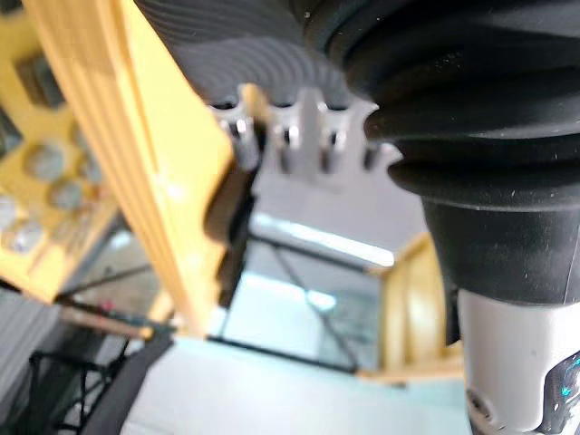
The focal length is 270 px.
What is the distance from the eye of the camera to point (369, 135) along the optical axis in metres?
0.07

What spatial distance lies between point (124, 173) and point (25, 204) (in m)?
0.73

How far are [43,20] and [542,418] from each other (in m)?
0.31

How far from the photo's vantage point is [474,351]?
79mm

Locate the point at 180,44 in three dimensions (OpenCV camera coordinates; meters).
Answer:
(-0.034, -0.052, 0.079)

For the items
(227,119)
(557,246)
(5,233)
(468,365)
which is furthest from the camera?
(5,233)

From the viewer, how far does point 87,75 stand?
7.53 inches

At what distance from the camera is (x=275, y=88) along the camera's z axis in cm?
9.8

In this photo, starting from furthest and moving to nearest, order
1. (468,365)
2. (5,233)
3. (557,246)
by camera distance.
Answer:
1. (5,233)
2. (468,365)
3. (557,246)

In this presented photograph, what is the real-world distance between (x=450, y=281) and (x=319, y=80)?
76 millimetres

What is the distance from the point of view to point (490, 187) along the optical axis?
0.167ft

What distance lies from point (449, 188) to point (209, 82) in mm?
84

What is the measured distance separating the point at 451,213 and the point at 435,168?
0.01 meters

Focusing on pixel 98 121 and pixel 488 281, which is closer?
pixel 488 281

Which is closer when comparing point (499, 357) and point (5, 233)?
point (499, 357)

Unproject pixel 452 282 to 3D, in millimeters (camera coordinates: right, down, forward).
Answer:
(43, 16, 76)

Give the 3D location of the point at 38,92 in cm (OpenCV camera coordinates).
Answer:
(-60.0, -30.6, 62.5)

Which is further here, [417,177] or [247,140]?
[247,140]

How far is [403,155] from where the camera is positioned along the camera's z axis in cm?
6.9

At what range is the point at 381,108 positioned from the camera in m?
0.07

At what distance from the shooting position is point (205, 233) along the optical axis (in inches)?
19.04

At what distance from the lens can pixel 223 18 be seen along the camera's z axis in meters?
0.07
